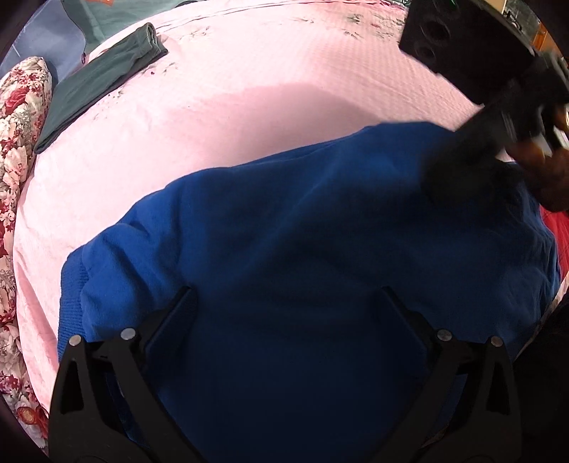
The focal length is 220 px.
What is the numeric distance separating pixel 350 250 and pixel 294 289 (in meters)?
0.036

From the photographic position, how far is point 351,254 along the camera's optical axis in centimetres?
11.0

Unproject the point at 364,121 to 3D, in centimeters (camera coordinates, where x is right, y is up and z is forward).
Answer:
(6.6, 8.6, 15.6)

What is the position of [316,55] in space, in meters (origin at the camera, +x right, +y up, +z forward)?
(0.037, 0.195, 0.193)

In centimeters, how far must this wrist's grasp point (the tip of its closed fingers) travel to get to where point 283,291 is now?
2.4

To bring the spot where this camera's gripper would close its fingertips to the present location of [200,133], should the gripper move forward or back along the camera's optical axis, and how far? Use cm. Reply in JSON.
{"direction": "forward", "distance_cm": 2.3}

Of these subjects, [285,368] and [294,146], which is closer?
[285,368]

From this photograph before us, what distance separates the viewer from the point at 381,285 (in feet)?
0.346

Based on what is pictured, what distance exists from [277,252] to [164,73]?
262mm

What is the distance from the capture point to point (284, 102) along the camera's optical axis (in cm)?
16.3

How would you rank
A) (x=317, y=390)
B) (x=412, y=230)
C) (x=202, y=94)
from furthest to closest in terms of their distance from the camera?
(x=202, y=94) → (x=412, y=230) → (x=317, y=390)

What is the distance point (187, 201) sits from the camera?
0.351ft

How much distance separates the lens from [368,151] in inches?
4.43

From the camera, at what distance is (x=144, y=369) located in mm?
51

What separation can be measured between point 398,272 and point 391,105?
0.155 m

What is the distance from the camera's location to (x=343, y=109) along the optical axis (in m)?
0.161

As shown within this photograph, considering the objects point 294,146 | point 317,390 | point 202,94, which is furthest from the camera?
point 202,94

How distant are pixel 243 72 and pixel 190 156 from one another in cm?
11.6

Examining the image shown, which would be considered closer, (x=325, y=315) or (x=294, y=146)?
(x=325, y=315)

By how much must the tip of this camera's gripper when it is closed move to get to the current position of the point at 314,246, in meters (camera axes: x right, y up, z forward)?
(0.016, 0.025, -0.021)

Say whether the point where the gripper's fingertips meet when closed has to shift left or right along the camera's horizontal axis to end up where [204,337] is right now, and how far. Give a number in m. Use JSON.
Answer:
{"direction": "left", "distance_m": 0.042}

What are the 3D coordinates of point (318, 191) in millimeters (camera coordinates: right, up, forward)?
(17, 18, 108)

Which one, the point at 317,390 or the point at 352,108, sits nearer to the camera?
the point at 317,390

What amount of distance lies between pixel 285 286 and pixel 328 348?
41 mm

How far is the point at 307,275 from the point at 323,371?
0.174 feet

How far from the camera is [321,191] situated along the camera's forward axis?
108mm

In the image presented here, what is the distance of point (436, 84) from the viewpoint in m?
0.187
